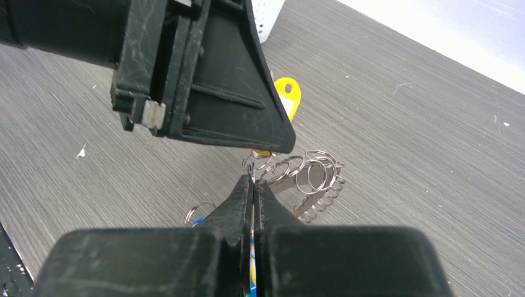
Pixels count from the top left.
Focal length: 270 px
* **left or right from the gripper to the yellow-tagged key:** right
* **forward gap from the gripper tips along the tool axis to the yellow-tagged key (centimeters):** 5
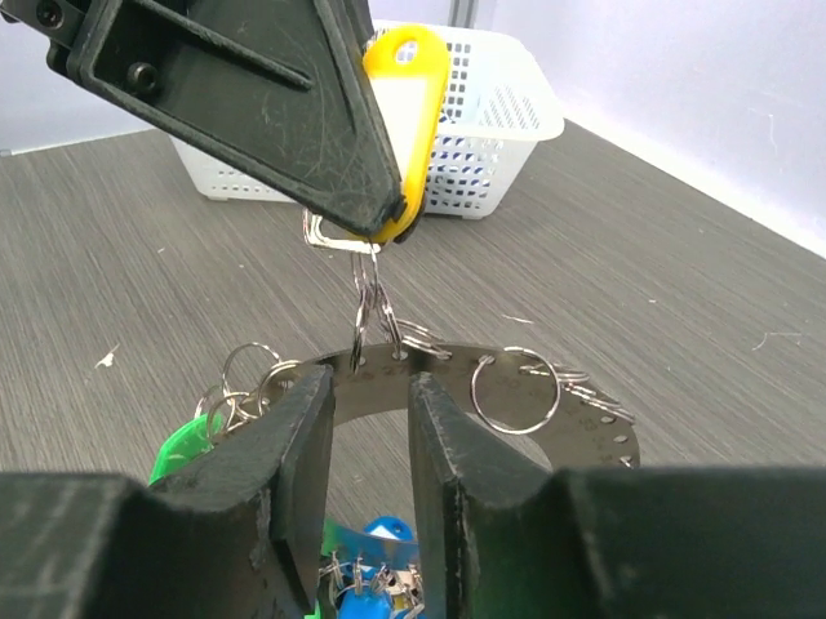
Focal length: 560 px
* **left or right from the gripper to the yellow plastic key tag:** right
* **forward gap from the gripper tips along the tool axis to the yellow plastic key tag (centimeters):** 3
